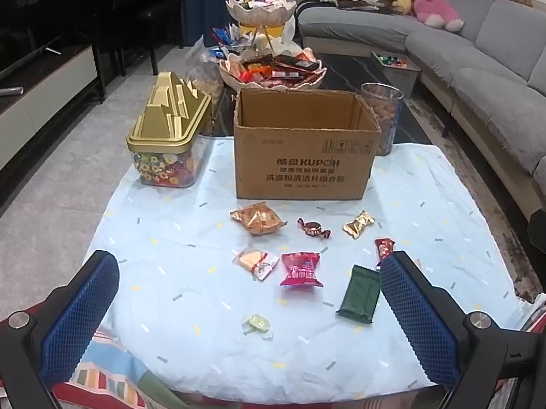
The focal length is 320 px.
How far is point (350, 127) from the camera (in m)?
0.625
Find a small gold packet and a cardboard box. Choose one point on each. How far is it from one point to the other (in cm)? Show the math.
Small gold packet: at (355, 227), depth ≈ 49.9 cm
Cardboard box: at (300, 144), depth ≈ 49.0 cm
Gap in the image plane ≈ 16.7 cm
Depth gap = 49.9 − 49.0 = 0.9 cm
Total distance = √(gap in the image plane² + depth gap²) = √(16.7² + 0.9²) = 16.7 cm
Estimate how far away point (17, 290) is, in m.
0.798
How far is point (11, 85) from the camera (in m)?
1.199
